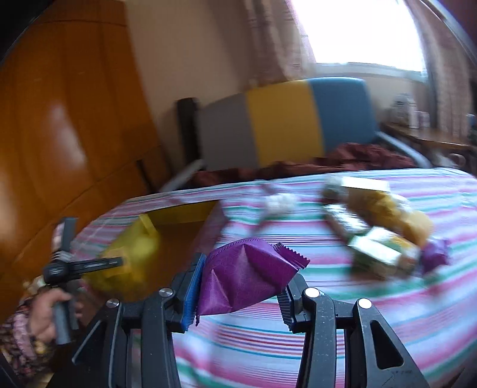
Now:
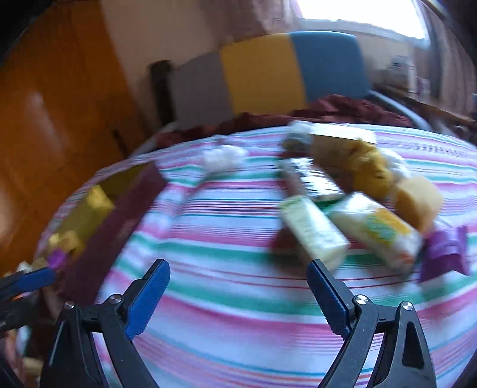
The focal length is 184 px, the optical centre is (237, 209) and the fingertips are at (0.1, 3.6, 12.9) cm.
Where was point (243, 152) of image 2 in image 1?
[294, 199]
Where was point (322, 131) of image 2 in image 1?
[350, 183]
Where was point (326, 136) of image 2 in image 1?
[354, 188]
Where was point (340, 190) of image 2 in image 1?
[366, 225]
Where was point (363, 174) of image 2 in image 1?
[380, 214]
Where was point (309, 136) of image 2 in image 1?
[341, 188]
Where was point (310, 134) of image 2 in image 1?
[342, 186]
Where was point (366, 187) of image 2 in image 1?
[383, 222]
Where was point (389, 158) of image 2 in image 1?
[397, 201]
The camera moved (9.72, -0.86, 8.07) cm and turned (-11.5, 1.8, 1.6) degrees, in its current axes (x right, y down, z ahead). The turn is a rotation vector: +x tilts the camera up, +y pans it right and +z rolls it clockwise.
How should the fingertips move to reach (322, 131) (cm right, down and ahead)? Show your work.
In image 1: (350, 183)
Lens distortion: too large to triangulate
Depth: about 22.5 cm
Right of the camera: about 12.2 cm
Down from the camera: about -11.0 cm
Offset = (right, down, depth) - fingertips = (12.2, -11.0, 22.5) - (0.1, 3.6, 12.9) = (12.1, -14.6, 9.6) cm
Between the fingers? no
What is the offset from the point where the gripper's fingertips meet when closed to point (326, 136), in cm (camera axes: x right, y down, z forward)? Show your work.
In image 1: (354, 188)
Lens distortion: too large to triangulate
Depth: about 21.6 cm
Right of the camera: about 12.2 cm
Down from the camera: about -9.9 cm
Offset = (right, down, depth) - fingertips = (12.2, -9.9, 21.6) - (0.1, 3.6, 12.9) = (12.1, -13.5, 8.7) cm
Between the fingers? no
